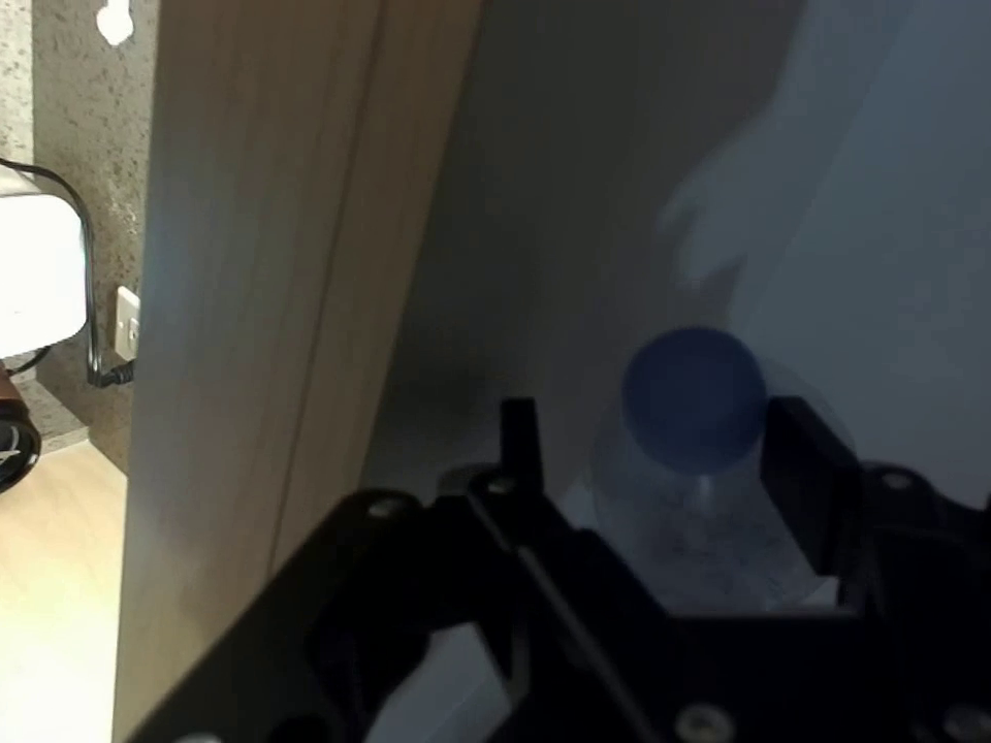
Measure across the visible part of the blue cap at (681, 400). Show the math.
Physical size: about 3.1 cm
Endpoints: (622, 400), (766, 400)
Size in pixels = 766 - 622 = 144 px
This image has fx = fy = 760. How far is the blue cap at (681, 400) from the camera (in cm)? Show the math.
Depth = focal length * physical size / size in pixels = 760 * 3.1 / 144 = 16.4 cm
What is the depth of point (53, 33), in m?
0.64
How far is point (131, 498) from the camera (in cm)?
18.6
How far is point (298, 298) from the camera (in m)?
0.13
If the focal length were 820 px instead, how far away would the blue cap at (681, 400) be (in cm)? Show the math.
Depth = focal length * physical size / size in pixels = 820 * 3.1 / 144 = 17.7 cm
